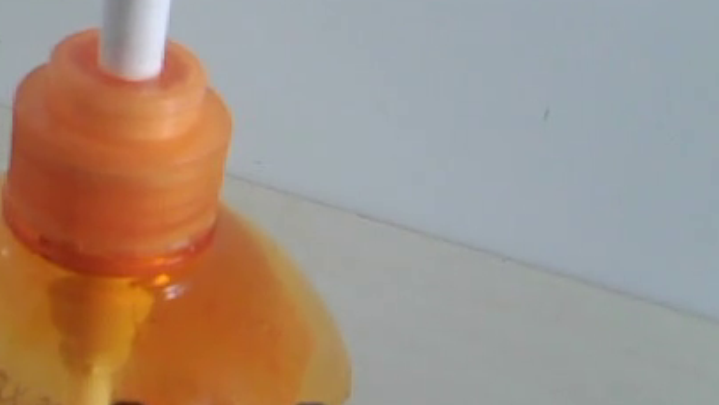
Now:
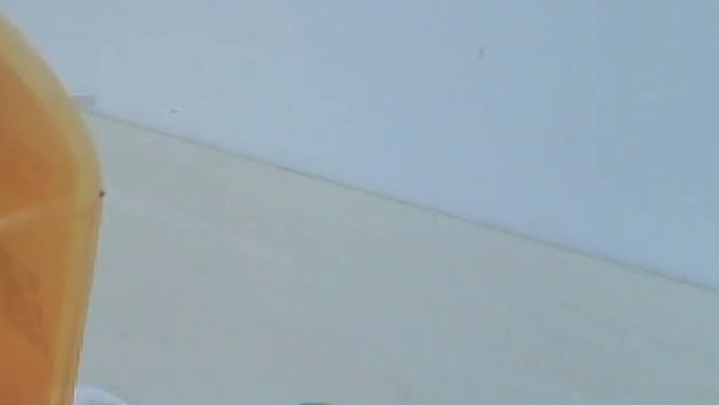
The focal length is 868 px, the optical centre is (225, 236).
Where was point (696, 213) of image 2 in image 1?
out of view
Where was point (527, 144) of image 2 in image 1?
[587, 204]
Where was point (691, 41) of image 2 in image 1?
out of view
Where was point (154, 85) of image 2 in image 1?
[243, 146]
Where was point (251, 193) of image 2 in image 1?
[330, 245]
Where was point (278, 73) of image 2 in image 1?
[356, 137]
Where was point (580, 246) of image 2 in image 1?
[638, 299]
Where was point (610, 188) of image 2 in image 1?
[666, 246]
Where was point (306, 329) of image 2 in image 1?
[382, 372]
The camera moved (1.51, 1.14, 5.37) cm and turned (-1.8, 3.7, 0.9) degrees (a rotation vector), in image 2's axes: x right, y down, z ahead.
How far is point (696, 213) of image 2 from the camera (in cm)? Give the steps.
In image 1: out of view, so can't triangulate
Depth ≈ 48.1 cm
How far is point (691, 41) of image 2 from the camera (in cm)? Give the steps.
In image 1: out of view, so can't triangulate
Depth ≈ 42.6 cm
